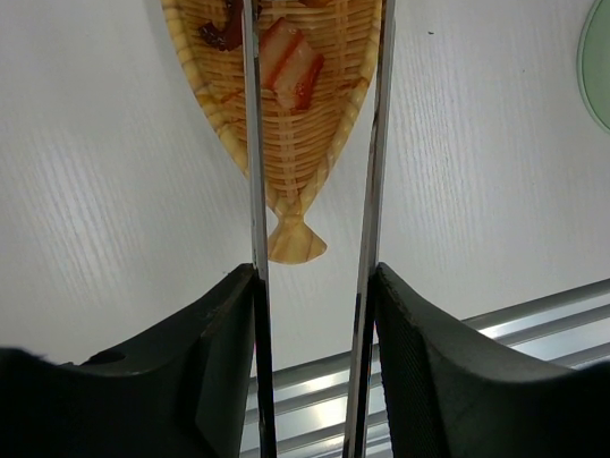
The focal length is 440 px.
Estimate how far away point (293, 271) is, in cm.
26.8
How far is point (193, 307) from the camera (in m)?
0.105
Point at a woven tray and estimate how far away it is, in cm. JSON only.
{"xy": [302, 142], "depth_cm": 22.2}
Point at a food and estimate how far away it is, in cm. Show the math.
Pixel: (289, 64)
Edges: (263, 37), (312, 92)
Size in pixels = sqrt((312 - 263)^2 + (92 - 37)^2) = 74 px
Actual size ≈ 3.6 cm
Distance = focal length * actual size / size in pixels = 440 * 3.6 / 74 = 21.4 cm
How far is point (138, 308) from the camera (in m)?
0.264
